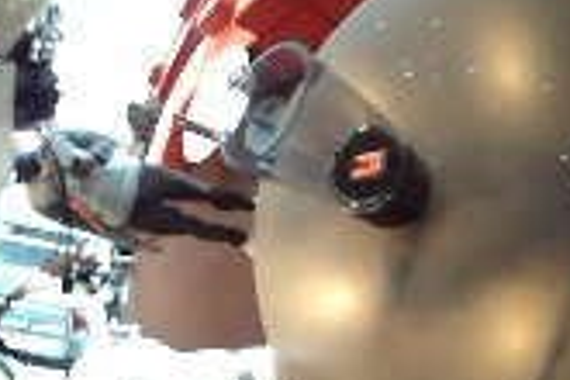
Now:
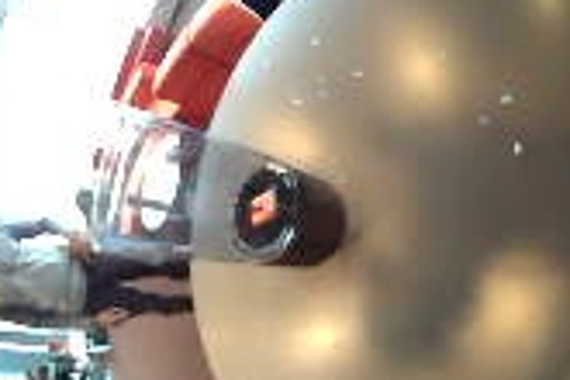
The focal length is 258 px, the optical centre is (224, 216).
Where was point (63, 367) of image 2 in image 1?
[86, 270]
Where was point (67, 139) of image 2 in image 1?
[128, 50]
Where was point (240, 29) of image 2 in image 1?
out of view
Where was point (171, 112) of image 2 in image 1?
[244, 42]
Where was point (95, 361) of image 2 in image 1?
[116, 268]
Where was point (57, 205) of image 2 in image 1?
[110, 116]
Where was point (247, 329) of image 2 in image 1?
[304, 269]
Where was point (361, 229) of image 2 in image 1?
[441, 208]
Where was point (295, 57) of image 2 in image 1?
[412, 29]
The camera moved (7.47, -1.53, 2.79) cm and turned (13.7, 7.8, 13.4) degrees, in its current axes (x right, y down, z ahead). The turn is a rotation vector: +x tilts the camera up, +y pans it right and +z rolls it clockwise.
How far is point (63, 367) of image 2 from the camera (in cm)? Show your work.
Same point in image 1: (86, 270)
Lens distortion: too large to triangulate
Depth: about 392.8 cm
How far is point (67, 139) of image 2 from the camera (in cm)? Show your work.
Same point in image 1: (128, 50)
Lens distortion: too large to triangulate
Depth: about 426.2 cm
